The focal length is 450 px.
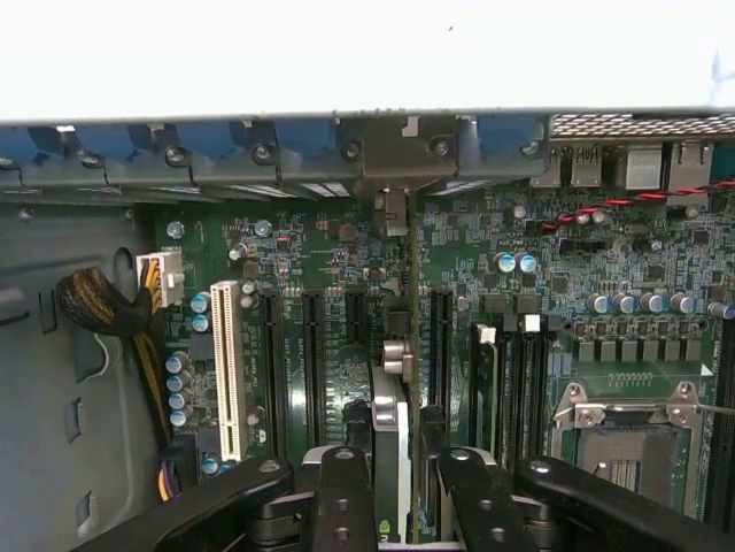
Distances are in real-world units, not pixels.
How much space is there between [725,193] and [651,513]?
0.192m

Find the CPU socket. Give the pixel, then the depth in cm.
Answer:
(627, 432), 22.5 cm

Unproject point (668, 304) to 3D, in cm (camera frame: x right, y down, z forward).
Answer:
(14.7, 1.1, 21.7)

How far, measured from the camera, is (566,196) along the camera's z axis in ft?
0.692

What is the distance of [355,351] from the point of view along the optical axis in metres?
0.221

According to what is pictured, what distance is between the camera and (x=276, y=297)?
0.215m

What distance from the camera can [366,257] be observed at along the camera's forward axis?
0.215 meters

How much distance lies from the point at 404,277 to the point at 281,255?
0.194 feet

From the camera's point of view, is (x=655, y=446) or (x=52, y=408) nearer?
(x=52, y=408)

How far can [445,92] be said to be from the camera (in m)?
0.063

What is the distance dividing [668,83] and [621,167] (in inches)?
5.64

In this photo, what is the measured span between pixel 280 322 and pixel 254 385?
35mm

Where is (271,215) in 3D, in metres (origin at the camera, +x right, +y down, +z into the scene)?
(-0.044, -0.031, 0.213)

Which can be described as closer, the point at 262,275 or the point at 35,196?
the point at 35,196

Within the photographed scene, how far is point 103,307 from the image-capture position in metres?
0.152

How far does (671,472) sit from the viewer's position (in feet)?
0.751

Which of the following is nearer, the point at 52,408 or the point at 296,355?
the point at 52,408

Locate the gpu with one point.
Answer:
(391, 414)

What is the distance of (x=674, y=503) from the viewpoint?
231 mm
